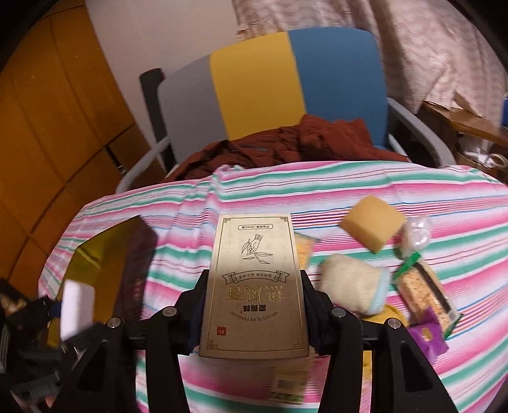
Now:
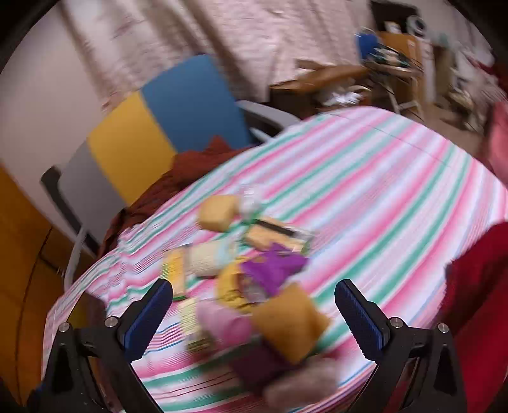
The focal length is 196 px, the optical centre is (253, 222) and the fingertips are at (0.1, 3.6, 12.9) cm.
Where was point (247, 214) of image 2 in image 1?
[411, 249]
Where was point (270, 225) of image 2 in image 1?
[430, 280]
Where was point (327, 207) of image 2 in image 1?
[472, 288]
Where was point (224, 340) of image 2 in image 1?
out of view
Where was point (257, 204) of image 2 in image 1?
[425, 243]
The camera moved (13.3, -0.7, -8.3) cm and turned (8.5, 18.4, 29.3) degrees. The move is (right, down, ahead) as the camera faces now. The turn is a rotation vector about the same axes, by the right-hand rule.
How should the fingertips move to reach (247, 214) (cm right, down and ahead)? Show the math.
Match in image 1: (411, 249)
Lens distortion: too large to triangulate
Depth ≈ 30.8 cm
Right of the camera = (x − centre x) × depth / focal length = (247 − 253) × 30.8 / 196 = -0.9 cm
Down from the camera = (y − centre y) × depth / focal length = (214 − 222) × 30.8 / 196 = -1.3 cm
From the fingertips = (right, down, depth) − fingertips = (-0.9, -1.3, 30.8) − (0.1, 3.6, 12.9) = (-1.0, -4.9, 17.9) cm
Between the fingers? no
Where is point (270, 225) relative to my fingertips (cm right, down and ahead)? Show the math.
Match in image 1: (430, 280)
Lens distortion: too large to triangulate
Depth ≈ 27.9 cm
Right of the camera ≈ 2.5 cm
Down from the camera ≈ 0.3 cm
From the fingertips = (right, down, depth) − fingertips = (2.5, 0.3, 27.9) − (0.1, 3.6, 12.9) = (2.4, -3.3, 15.0) cm
Between the fingers? no
